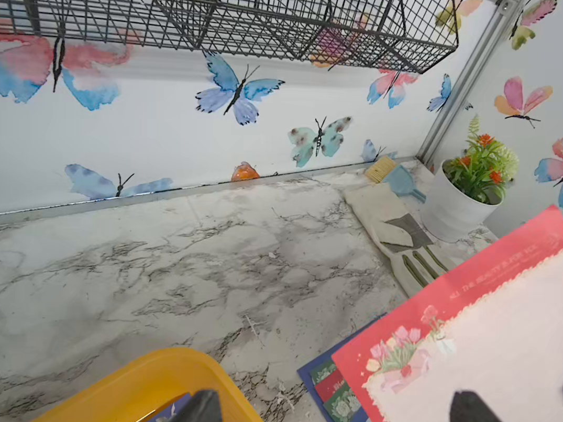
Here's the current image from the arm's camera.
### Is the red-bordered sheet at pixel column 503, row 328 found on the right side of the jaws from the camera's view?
yes

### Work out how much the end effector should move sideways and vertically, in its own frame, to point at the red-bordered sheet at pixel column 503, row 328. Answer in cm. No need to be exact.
10 cm to the right; 7 cm down

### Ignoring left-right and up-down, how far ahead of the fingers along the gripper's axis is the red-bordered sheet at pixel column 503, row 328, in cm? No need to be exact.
9 cm

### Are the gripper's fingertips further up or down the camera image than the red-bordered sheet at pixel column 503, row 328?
down

